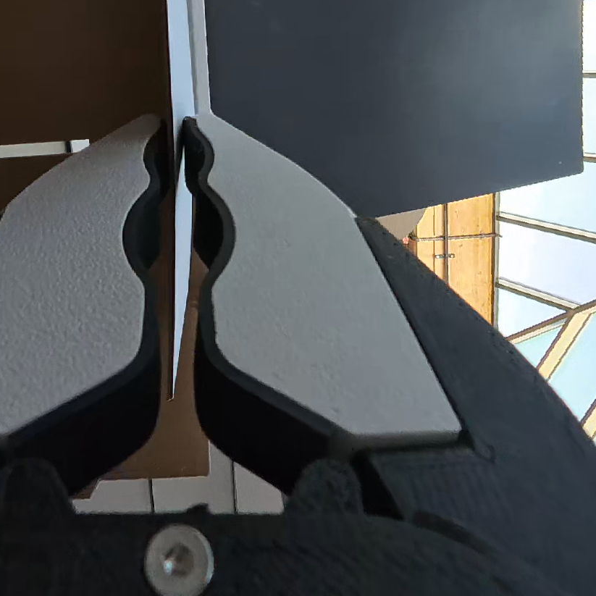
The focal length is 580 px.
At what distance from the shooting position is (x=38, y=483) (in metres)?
0.061

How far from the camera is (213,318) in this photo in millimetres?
78

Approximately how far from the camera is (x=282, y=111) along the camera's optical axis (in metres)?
0.406

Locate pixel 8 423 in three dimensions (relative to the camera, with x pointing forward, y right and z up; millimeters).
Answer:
(65, -32, -14)

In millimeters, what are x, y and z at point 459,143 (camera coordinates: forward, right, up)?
(529, 137, 139)

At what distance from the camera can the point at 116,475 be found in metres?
0.258

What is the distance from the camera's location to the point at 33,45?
0.142 meters

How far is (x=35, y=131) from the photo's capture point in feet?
0.508

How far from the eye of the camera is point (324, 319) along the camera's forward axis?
0.271 feet

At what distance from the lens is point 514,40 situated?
54.1 centimetres

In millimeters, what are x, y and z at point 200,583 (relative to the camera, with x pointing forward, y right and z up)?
(56, -9, -23)

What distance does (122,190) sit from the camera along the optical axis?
96mm
